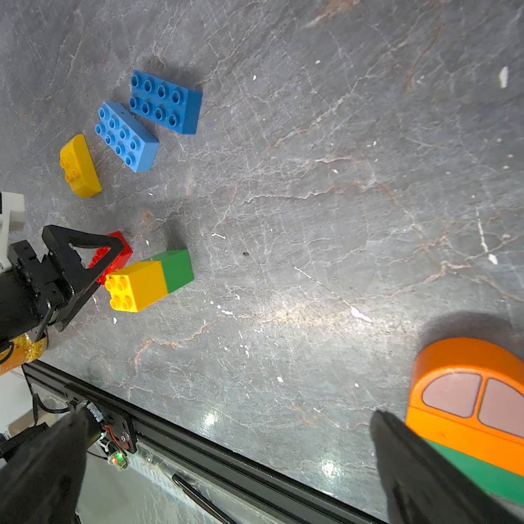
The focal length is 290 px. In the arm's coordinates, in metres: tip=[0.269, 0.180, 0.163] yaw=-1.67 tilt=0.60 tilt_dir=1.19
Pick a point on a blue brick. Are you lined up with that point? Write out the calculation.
Blue brick: at (164, 102)
Spot straight below the gripper: (347, 278)
Error right in the image ~ -0.156 m
Error up in the image ~ 0.120 m
Image right, in the arm's axes = (cos(yaw), sin(yaw)) = (cos(-1.67), sin(-1.67)) = (-0.099, -0.995)
Image up, in the arm's axes = (-sin(yaw), cos(yaw)) = (0.995, -0.099)
Move = error right * image right + error up * image up = -0.156 * (-0.099, -0.995) + 0.120 * (0.995, -0.099) = (0.135, 0.143) m
New position = tip + move = (0.269, 0.180) + (0.135, 0.143) = (0.404, 0.323) m
Length of the move = sqrt(0.135**2 + 0.143**2) = 0.197 m
Lined up (within 0.02 m)? 0.197 >= 0.02, so no
